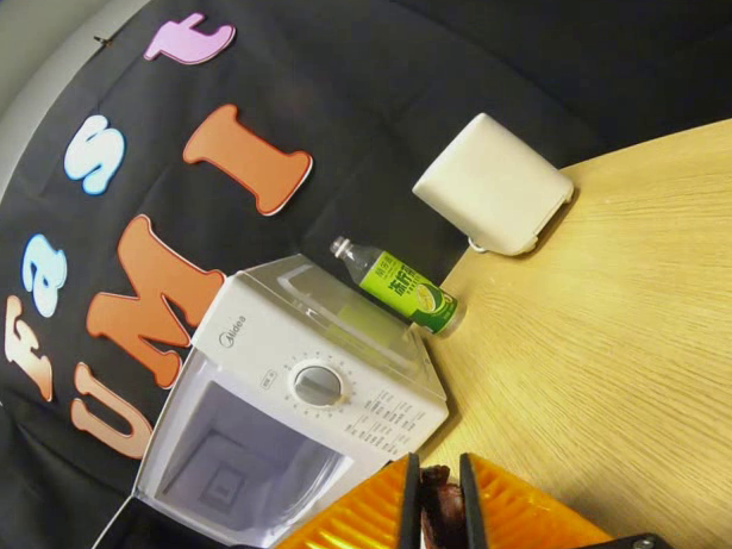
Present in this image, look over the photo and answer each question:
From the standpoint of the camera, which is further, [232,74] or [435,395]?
[232,74]

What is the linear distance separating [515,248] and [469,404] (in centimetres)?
19.8

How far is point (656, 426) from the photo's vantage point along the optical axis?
114mm

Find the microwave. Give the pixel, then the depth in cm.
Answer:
[296,386], 28.7 cm

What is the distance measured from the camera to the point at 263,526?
40.9 cm

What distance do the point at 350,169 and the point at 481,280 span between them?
38.2 centimetres

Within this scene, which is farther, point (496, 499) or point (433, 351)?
point (433, 351)

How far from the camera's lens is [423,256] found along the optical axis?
73.2 centimetres

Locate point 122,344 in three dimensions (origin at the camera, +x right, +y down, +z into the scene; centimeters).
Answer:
(-60.3, 18.1, 77.6)

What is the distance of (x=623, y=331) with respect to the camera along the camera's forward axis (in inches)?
7.00

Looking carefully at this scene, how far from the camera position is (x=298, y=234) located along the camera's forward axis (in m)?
0.737

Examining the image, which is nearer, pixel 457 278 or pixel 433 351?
pixel 433 351

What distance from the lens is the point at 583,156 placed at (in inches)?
27.52

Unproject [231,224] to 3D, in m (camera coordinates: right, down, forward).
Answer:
(-0.278, -0.115, 0.742)

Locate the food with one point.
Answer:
(445, 523)

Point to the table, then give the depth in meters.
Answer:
(713, 303), 0.122 meters

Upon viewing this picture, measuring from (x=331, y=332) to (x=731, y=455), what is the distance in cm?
28.4

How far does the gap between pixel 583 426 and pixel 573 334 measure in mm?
86

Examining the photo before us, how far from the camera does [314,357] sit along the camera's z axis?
11.30 inches

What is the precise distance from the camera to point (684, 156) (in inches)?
8.13
